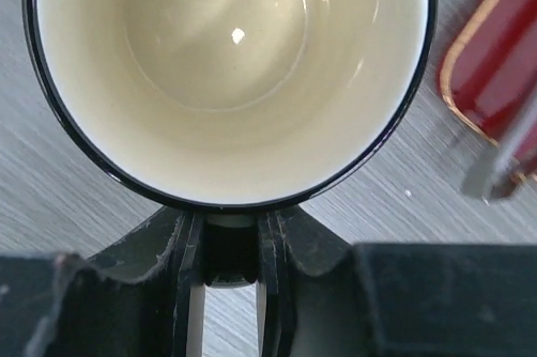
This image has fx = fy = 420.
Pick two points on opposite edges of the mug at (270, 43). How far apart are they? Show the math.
Real size ≈ 9.5 cm
Endpoints: (29, 43), (429, 43)
Apparent size = 429 − 29 = 400 px
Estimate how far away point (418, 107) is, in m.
0.275
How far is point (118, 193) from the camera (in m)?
0.252
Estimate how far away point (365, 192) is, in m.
0.278
